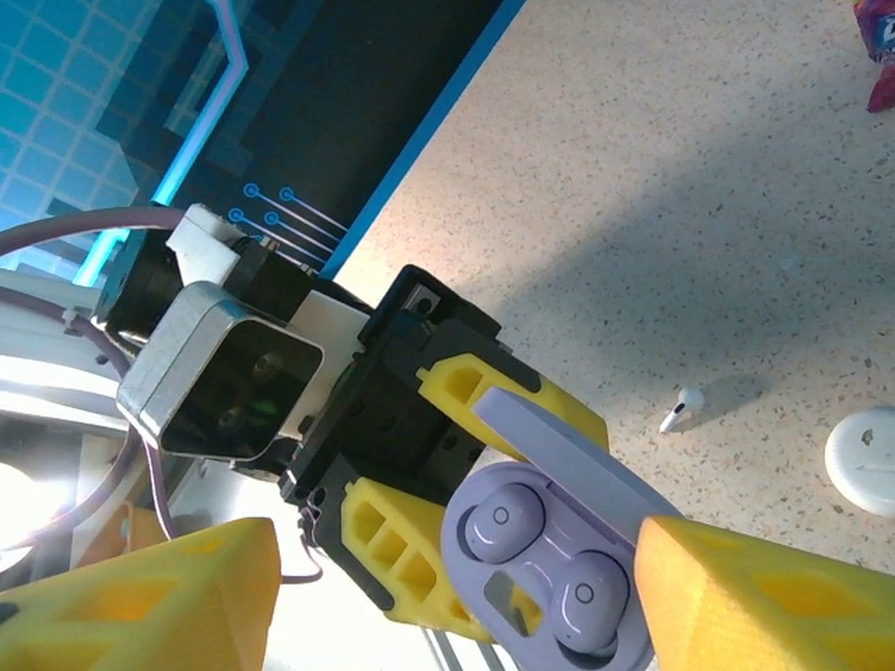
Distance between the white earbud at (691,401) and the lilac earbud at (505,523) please 22.2 cm
